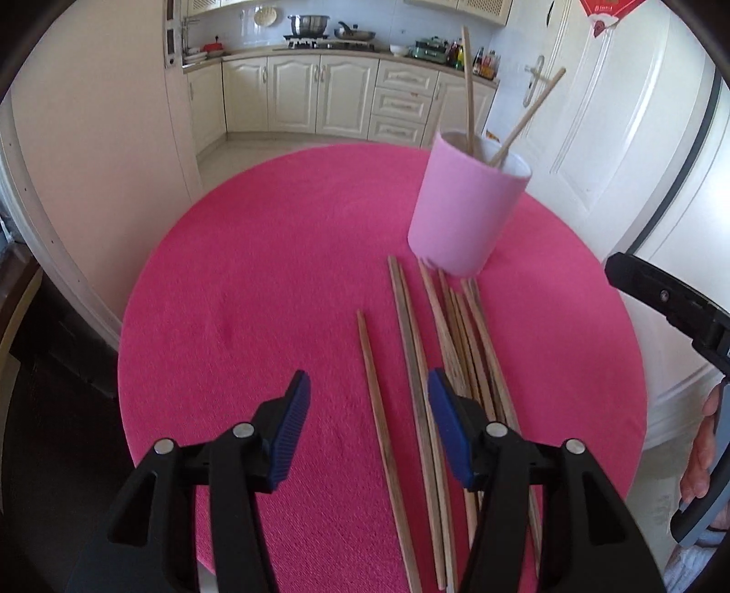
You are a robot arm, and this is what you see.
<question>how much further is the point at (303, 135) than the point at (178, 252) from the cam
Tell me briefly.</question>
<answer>Around 166.8 centimetres deeper.</answer>
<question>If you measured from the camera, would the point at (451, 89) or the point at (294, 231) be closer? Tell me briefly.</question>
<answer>Closer: the point at (294, 231)</answer>
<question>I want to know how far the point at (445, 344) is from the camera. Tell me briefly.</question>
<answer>18.9 centimetres from the camera.</answer>
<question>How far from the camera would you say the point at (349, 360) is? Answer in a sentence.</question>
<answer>It's 18.2 centimetres away.</answer>
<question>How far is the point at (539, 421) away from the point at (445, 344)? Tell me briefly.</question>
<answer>Just about 9.7 centimetres.</answer>
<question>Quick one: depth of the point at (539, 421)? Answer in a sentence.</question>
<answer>The depth is 16.7 centimetres.</answer>
